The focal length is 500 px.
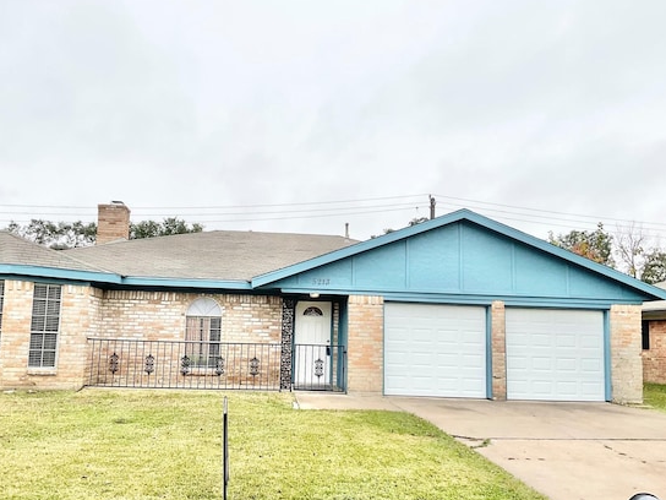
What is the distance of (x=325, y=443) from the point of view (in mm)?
6661

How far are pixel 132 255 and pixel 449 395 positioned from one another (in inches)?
369

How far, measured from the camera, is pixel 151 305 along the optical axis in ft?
40.3

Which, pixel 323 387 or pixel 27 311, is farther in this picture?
pixel 323 387

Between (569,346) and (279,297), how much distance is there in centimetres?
734

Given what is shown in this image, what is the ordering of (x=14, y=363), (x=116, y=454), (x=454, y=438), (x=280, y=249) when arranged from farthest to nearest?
(x=280, y=249) > (x=14, y=363) > (x=454, y=438) > (x=116, y=454)

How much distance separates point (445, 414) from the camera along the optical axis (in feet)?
31.2

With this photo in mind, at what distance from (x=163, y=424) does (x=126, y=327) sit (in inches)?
208

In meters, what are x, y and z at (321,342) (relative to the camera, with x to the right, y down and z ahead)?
(-0.32, 2.49, 13.29)

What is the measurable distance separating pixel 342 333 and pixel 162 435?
21.7 feet

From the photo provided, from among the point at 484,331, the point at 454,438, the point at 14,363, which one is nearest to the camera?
the point at 454,438

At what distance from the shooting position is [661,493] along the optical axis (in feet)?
17.5

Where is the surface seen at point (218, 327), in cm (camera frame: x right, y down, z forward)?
(-291, 198, 1245)

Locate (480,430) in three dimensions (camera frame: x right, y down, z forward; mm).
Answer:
(2401, 2953, 8167)

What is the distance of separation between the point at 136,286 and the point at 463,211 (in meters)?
8.25

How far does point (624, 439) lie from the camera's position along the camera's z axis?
7944 millimetres

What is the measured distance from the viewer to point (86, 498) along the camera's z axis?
4.29 metres

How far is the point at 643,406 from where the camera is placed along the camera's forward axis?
1204 cm

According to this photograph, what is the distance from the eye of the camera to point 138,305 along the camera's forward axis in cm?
1224

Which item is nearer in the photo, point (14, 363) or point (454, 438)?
point (454, 438)

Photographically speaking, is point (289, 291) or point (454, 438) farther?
point (289, 291)

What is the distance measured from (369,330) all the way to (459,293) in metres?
2.39

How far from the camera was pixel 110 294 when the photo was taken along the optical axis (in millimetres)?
12240
